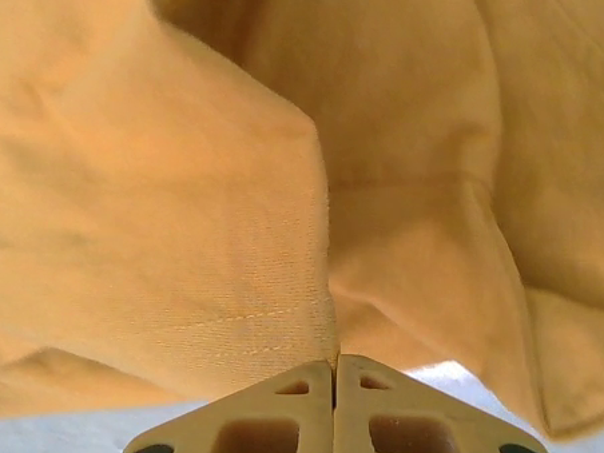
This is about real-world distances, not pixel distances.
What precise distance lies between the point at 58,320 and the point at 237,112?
86 millimetres

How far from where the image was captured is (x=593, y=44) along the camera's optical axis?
0.384 feet

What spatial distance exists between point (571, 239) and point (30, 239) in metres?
0.155

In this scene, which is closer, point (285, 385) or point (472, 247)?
point (285, 385)

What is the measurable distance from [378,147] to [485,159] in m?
0.027

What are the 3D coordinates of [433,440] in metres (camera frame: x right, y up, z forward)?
(0.018, -0.030, 0.074)

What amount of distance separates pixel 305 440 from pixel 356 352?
8.0 cm

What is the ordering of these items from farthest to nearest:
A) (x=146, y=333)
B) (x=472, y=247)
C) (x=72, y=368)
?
(x=72, y=368)
(x=146, y=333)
(x=472, y=247)

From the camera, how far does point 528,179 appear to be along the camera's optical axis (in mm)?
123

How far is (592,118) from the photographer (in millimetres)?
117

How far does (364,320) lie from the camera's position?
0.460 feet

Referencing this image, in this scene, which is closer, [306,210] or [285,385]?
[285,385]

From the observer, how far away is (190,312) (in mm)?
136

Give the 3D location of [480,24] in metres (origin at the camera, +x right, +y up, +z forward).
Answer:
(0.043, 0.049, 0.122)

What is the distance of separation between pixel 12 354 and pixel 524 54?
7.56 inches

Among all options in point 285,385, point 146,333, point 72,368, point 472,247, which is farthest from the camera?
point 72,368

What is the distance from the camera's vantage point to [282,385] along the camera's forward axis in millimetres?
83

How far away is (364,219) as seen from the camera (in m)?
0.132

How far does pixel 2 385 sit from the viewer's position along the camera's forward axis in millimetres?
204

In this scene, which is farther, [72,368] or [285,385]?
[72,368]

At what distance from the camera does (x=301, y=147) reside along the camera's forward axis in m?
0.124

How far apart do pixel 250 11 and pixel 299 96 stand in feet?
0.089

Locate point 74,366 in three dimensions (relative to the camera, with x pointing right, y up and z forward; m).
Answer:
(-0.078, -0.048, 0.189)
